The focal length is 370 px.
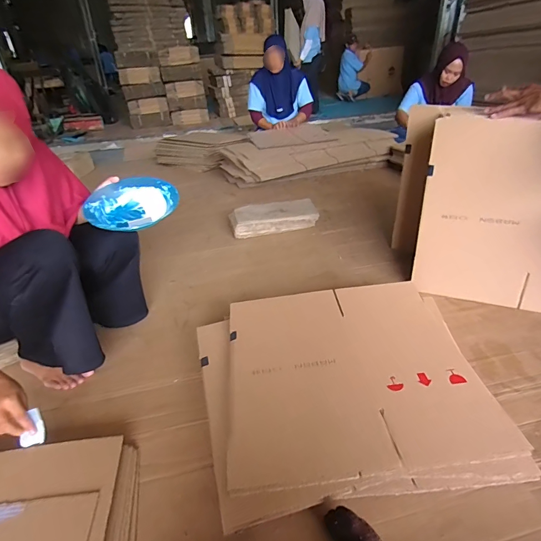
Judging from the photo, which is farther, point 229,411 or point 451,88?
point 451,88

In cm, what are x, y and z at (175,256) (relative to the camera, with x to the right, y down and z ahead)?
(-39.2, -5.8, 151.2)

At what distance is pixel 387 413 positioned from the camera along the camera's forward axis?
2.357ft

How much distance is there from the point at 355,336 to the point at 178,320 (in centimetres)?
54.4

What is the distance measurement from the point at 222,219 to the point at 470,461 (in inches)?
54.05

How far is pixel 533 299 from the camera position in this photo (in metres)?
1.024

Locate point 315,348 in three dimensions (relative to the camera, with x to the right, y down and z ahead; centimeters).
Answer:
(11.0, 18.8, 88.5)

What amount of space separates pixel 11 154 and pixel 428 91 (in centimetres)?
225.7

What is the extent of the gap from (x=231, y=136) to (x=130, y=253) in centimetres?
169.7

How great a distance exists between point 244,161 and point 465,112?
3.912ft

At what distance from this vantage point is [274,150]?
1.985 meters

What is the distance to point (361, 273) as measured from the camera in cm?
126.0

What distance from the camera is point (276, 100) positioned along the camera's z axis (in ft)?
8.070

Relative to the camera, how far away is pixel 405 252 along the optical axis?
1.250m

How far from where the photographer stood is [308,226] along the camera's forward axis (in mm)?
1551

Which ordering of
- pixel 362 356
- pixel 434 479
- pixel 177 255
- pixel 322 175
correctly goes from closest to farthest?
1. pixel 434 479
2. pixel 362 356
3. pixel 177 255
4. pixel 322 175

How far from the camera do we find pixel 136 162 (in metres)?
2.476

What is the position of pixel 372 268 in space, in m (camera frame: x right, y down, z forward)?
(0.355, -0.008, 1.273)

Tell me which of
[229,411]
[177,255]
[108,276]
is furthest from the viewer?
[177,255]

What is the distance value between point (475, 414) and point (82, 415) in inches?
32.71

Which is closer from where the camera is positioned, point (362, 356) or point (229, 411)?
point (229, 411)

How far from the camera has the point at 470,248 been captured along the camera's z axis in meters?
1.032

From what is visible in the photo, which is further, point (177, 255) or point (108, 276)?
point (177, 255)
